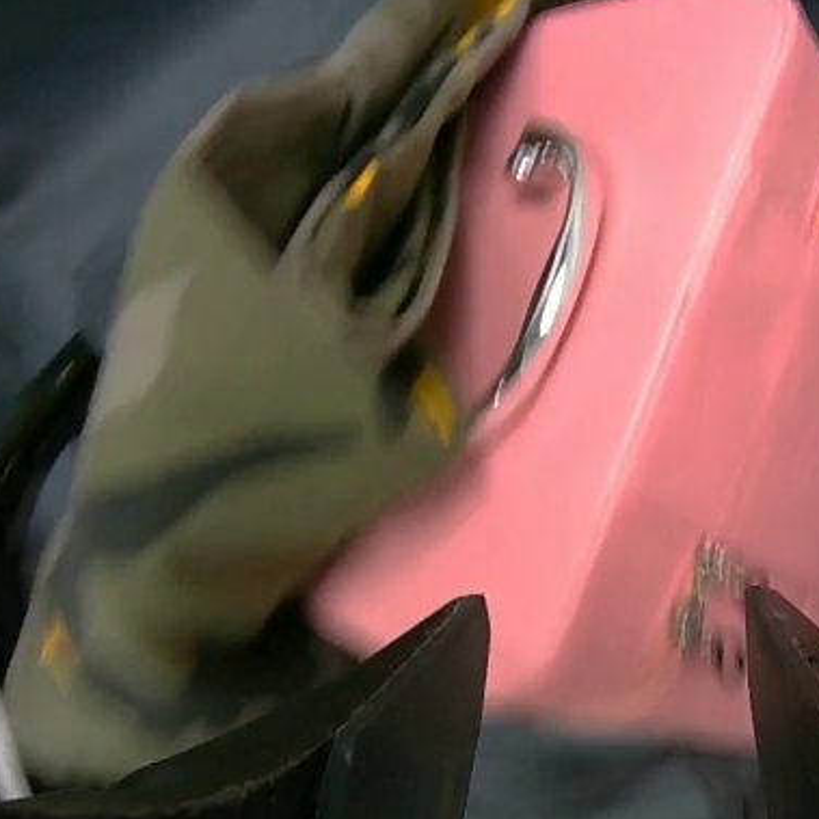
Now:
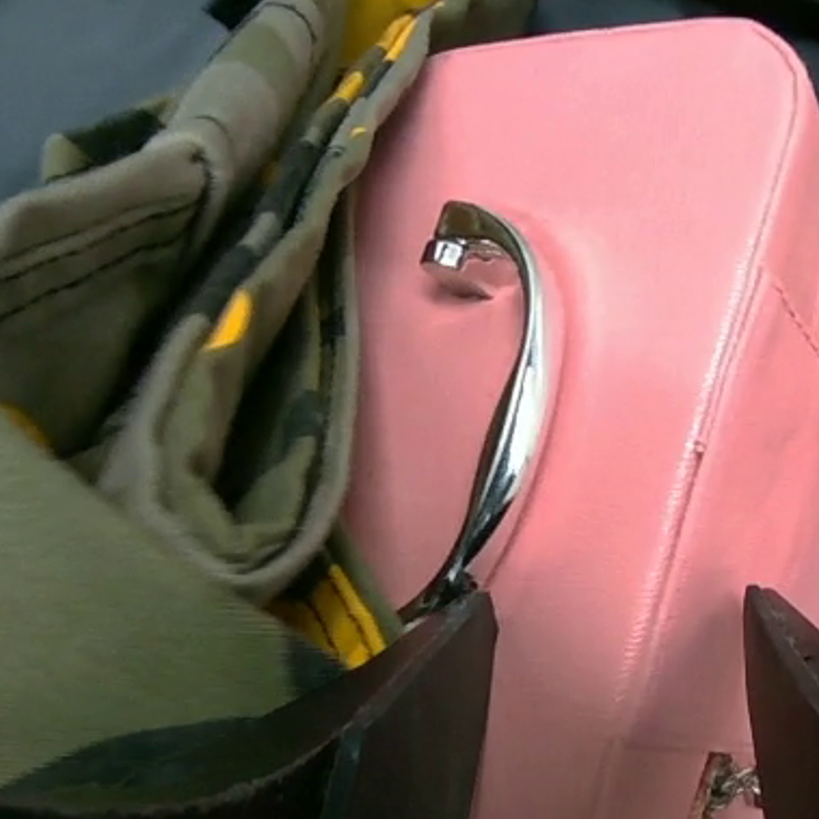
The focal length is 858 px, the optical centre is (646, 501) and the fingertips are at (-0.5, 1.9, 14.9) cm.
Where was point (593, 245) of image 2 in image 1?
[627, 151]
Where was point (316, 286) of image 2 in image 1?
[430, 183]
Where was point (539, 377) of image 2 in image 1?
[575, 248]
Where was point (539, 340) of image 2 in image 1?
[577, 221]
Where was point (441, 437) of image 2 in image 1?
[509, 294]
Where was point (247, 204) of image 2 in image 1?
[382, 120]
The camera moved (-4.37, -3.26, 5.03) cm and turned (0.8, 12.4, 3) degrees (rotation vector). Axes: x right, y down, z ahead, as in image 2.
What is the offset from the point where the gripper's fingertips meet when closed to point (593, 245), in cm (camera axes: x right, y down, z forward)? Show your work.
In image 1: (627, 151)
Lens distortion: small
Corrected for the turn = (627, 151) rotated by (-0.8, -12.4, -3) degrees = (419, 161)
Parallax in x = 419 - 593 = -174 px
Pixels from centre = 419 - 646 = -227 px
Depth = (focal length * move right - pixels from centre * move ahead) / parallax = (858 * (-4.37) - (-227) * 5.03) / (-174) = (-3749.46 - (-1141.81)) / (-174) = -2607.65 / (-174) = 15.0 cm
Right of the camera = (x - centre x) * depth / focal length = (593 - 646) * 15.0 / 858 = -0.9 cm
Down from the camera = (y - centre y) * depth / focal length = (245 - 501) * 15.0 / 858 = -4.5 cm
From the fingertips = (right, down, depth) - fingertips = (-0.9, -4.5, 15.0) - (-0.5, 1.9, 14.9) = (-0.4, -6.4, 0.1) cm
Between the fingers? no
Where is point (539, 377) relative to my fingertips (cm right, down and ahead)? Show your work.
In image 1: (575, 248)
Lens distortion: small
Corrected for the turn = (575, 248) rotated by (-0.8, -12.4, -3) degrees = (369, 259)
Parallax in x = 369 - 539 = -170 px
Pixels from centre = 369 - 646 = -277 px
Depth = (focal length * move right - pixels from centre * move ahead) / parallax = (858 * (-4.37) - (-277) * 5.03) / (-170) = (-3749.46 - (-1393.31)) / (-170) = -2356.15 / (-170) = 13.9 cm
Right of the camera = (x - centre x) * depth / focal length = (539 - 646) * 13.9 / 858 = -1.7 cm
Down from the camera = (y - centre y) * depth / focal length = (377 - 501) * 13.9 / 858 = -2.0 cm
From the fingertips = (right, down, depth) - fingertips = (-1.7, -2.0, 13.9) - (-0.5, 1.9, 14.9) = (-1.2, -3.9, -1.0) cm
Between the fingers? no
